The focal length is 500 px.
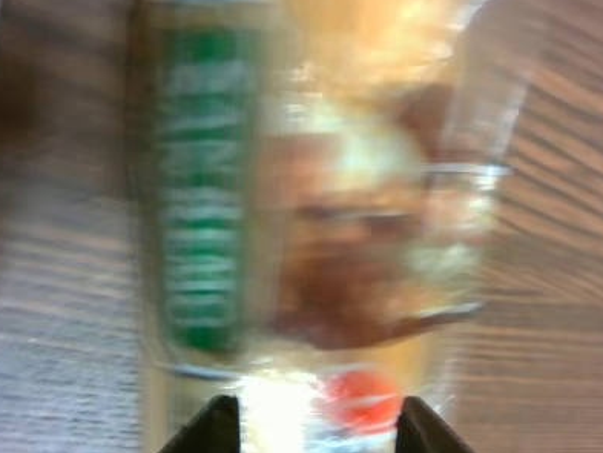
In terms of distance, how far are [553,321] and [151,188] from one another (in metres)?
0.164

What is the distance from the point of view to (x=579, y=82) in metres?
0.168

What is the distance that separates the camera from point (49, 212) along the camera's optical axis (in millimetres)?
124

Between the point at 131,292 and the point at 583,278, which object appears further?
the point at 583,278

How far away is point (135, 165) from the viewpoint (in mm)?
128

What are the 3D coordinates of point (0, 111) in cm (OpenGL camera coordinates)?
(-6.8, 2.6, -11.5)

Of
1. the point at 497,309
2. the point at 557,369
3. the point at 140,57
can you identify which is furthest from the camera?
the point at 557,369

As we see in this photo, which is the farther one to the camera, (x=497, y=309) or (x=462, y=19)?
(x=497, y=309)

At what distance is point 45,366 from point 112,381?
0.059 feet

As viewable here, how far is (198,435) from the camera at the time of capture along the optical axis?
0.246ft

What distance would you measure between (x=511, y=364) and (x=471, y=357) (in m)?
0.022

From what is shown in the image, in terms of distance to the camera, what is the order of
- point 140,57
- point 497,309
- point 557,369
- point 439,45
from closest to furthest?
1. point 140,57
2. point 439,45
3. point 497,309
4. point 557,369

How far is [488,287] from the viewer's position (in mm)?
180

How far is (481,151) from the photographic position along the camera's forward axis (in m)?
0.162

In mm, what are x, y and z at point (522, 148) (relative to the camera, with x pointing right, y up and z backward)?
(75, 27, -168)

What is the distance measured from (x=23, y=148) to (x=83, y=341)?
0.053 meters

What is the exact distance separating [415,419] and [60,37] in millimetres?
110

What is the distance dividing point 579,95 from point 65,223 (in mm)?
167

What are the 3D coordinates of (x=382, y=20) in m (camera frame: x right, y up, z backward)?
(0.022, 0.056, -0.135)

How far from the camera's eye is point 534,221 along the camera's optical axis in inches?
7.05

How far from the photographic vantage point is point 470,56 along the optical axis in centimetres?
15.1

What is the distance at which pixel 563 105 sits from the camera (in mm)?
168

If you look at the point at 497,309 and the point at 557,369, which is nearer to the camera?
the point at 497,309
